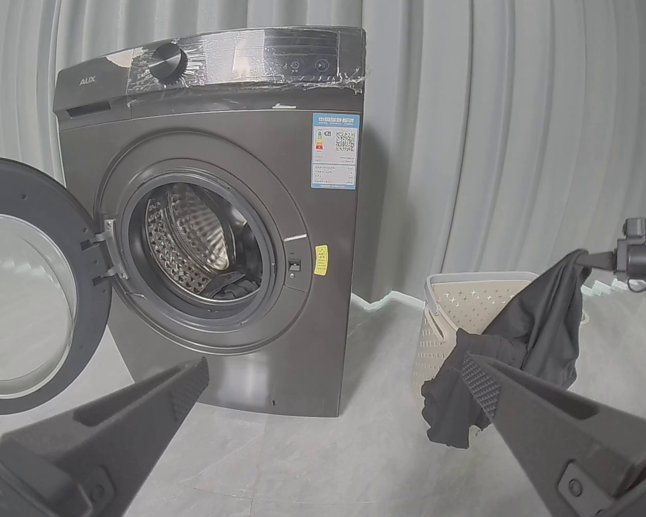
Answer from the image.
viewer distance to the point at <374, 395> (millimeters) = 748
depth at the point at <386, 80> (millimeters) = 760
the point at <287, 278> distance from lens (millimeters) = 481
the point at <163, 342> depth from viewpoint (millimeters) = 571
